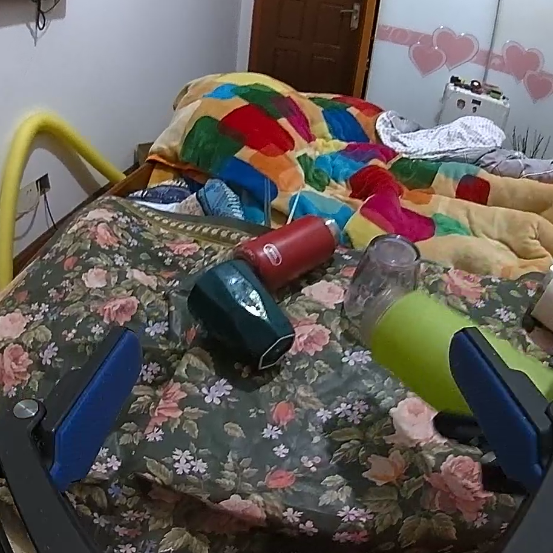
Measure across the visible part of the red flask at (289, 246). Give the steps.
True size ≈ 5.8 cm
Edges: (279, 228), (305, 273)
Size in the image = √((305 − 279)² + (273 − 228)²) = 52 px
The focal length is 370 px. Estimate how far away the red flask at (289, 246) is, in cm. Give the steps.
Depth = focal length × true size / size in the image = 370 × 5.8 / 52 = 41.3 cm
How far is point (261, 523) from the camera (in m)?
0.216
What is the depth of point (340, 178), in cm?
89.6
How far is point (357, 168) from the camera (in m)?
0.904
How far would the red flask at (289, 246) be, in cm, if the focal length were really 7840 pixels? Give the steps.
Depth = focal length × true size / size in the image = 7840 × 5.8 / 52 = 874.5 cm
